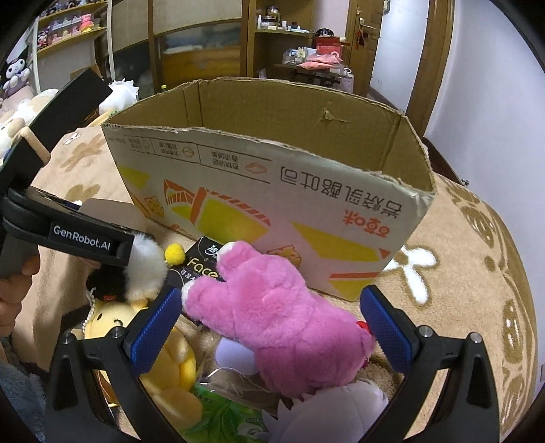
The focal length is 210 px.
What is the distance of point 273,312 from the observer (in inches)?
3.71

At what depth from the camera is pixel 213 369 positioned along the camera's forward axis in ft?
0.372

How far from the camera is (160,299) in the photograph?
83mm

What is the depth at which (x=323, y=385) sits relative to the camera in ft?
0.265

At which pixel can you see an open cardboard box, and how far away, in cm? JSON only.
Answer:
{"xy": [272, 190], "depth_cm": 10.0}

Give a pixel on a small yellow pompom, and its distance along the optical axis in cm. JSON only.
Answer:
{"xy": [174, 254], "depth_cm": 13.8}

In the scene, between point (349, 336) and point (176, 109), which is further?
point (176, 109)

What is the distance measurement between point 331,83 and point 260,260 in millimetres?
1208

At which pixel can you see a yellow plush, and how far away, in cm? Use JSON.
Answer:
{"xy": [169, 370], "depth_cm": 8.4}

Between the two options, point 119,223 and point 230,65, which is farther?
point 230,65

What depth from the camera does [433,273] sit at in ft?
0.526

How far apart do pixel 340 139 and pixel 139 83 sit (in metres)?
1.865

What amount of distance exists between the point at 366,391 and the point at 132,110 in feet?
0.920

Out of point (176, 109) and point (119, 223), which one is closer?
point (119, 223)

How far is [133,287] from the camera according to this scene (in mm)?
105

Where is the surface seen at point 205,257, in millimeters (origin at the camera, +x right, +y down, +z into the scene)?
(-50, 23, 151)

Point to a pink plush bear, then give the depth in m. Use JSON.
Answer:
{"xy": [272, 317], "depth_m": 0.094}

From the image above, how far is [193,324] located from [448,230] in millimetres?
297

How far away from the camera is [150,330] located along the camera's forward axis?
0.065 meters

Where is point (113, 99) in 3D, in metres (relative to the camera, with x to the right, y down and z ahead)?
(-0.762, -0.611, 0.655)

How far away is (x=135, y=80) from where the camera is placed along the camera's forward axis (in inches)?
45.48
